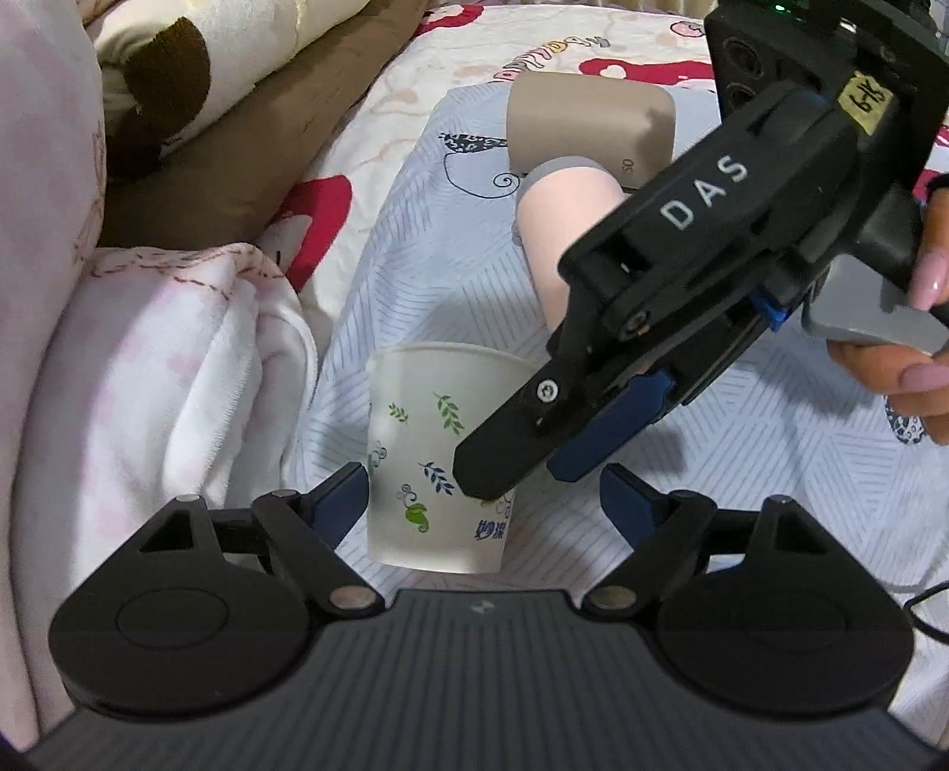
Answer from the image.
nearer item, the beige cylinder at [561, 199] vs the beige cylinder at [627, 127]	The beige cylinder at [561, 199]
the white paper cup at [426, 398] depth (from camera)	152 millimeters
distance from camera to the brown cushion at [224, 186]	270 millimeters
